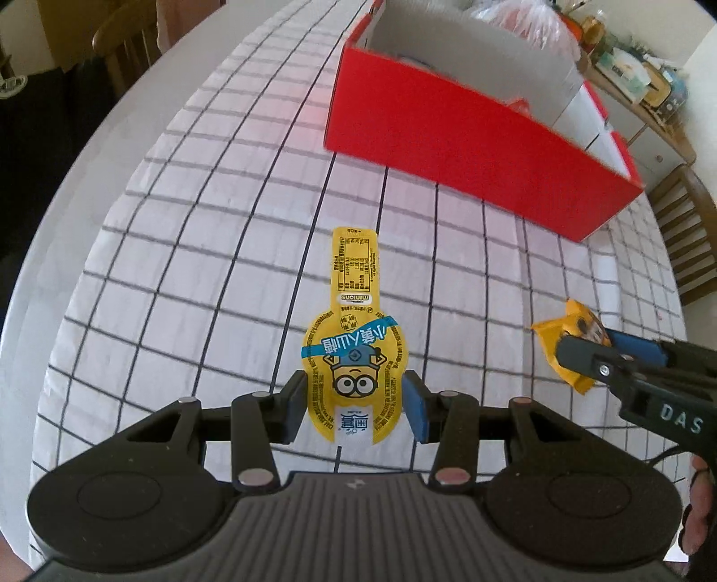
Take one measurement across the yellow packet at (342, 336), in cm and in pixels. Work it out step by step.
True size ≈ 4.6 cm
Edge pixels: (306, 332), (405, 343)
Size in the image = sqrt((405 - 306)^2 + (343 - 332)^2) = 100 px
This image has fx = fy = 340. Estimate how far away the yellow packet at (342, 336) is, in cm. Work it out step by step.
Depth = focal length * true size / size in the image = 340 * 4.6 / 100 = 15.6 cm
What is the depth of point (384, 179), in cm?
26.9
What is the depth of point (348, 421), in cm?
14.4
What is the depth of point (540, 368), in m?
0.23
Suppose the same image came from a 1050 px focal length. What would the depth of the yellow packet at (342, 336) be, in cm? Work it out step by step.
Depth = focal length * true size / size in the image = 1050 * 4.6 / 100 = 48.3 cm
